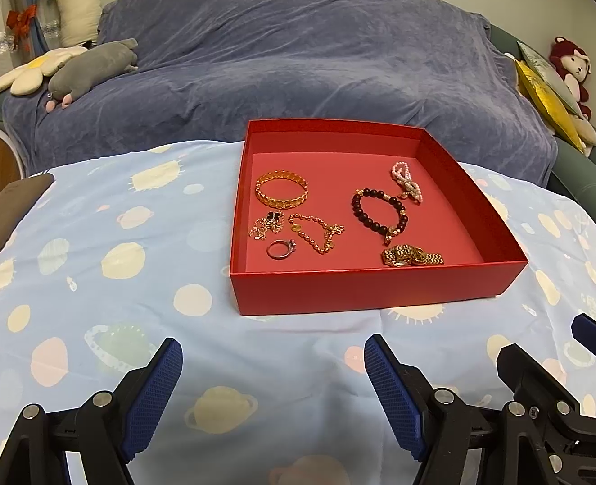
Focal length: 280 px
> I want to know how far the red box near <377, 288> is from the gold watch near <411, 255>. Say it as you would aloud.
Seven centimetres.
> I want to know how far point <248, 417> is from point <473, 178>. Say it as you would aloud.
Forty-four centimetres.
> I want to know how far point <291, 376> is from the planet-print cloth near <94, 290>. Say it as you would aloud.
Eighteen centimetres.
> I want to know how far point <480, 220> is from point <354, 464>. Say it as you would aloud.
Twenty-five centimetres.
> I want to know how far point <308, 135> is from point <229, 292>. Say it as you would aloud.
Twenty-three centimetres.
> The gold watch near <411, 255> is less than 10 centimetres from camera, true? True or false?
False.
